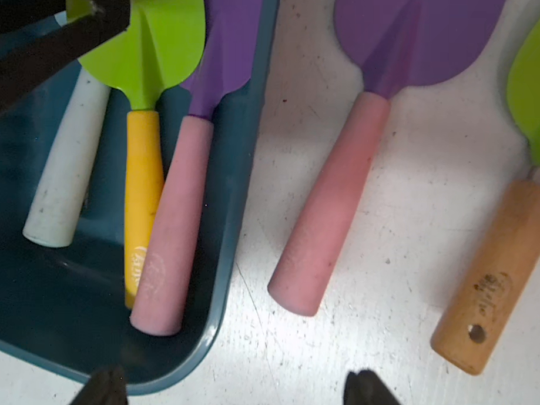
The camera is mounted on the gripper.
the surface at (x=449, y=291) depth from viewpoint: 21.1cm
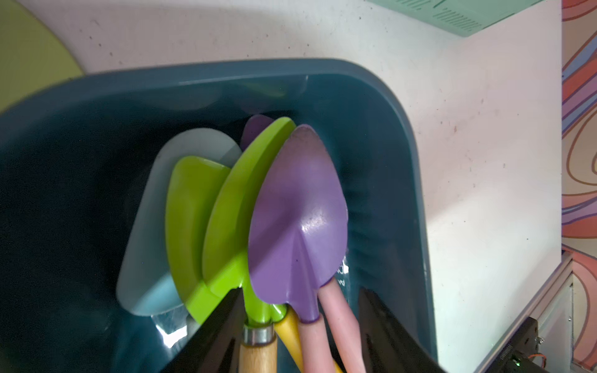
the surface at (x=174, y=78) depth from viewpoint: 6.4cm
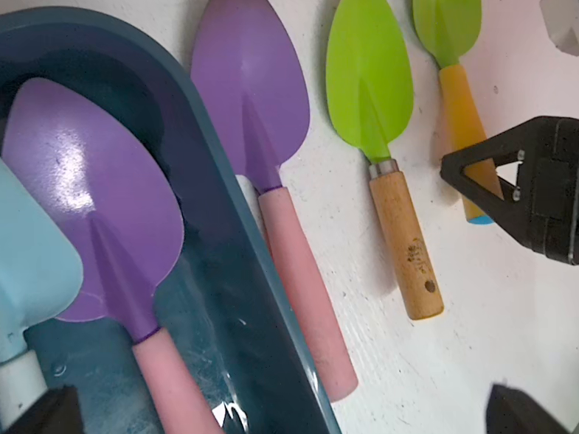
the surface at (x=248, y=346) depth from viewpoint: 24.8cm
